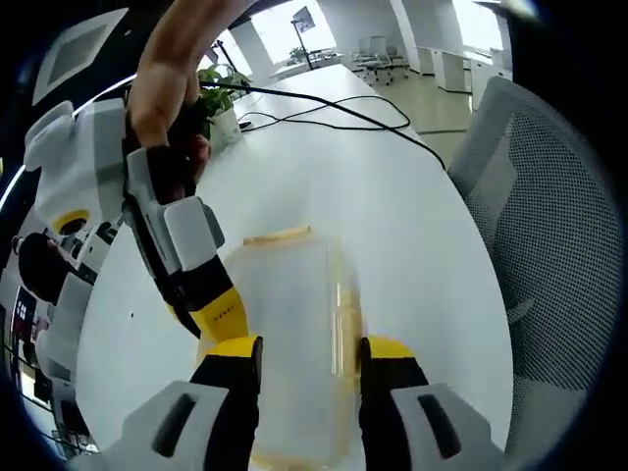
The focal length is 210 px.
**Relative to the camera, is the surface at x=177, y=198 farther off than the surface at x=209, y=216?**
no

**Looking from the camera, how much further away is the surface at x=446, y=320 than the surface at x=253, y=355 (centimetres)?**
6.0 centimetres

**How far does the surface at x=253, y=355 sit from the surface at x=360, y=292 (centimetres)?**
13.1 centimetres

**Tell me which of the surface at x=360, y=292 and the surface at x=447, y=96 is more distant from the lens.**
the surface at x=447, y=96

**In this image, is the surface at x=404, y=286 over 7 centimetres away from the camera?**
yes

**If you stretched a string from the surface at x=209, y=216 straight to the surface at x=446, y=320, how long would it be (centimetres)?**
20.7 centimetres

